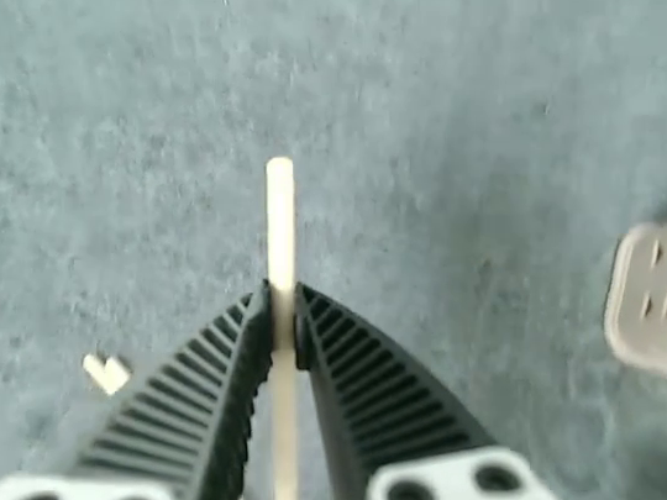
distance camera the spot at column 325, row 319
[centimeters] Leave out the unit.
12.0

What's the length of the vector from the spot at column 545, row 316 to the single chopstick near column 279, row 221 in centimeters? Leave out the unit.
17.8

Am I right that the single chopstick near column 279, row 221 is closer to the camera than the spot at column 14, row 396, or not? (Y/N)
Y

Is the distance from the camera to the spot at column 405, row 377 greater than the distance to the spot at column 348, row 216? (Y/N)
N

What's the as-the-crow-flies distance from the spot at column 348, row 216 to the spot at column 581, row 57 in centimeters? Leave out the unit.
13.6

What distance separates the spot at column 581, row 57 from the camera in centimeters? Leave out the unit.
26.9

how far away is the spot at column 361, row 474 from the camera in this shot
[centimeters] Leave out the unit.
8.0

